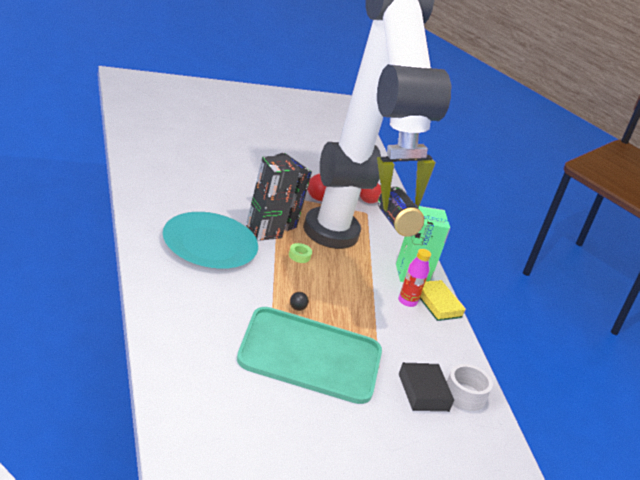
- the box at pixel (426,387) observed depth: 228 centimetres
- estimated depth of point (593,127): 520 centimetres
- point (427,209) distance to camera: 261 centimetres
